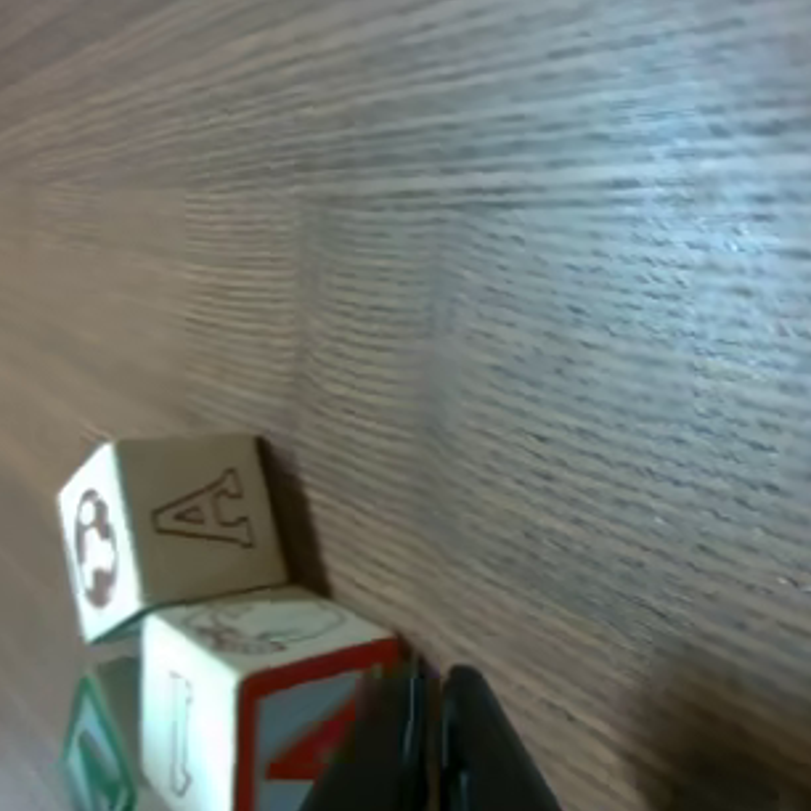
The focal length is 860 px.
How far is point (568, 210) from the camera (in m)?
0.11
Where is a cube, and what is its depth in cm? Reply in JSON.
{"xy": [170, 539], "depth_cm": 14.7}
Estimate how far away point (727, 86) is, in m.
0.09
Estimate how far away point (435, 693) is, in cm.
13.0
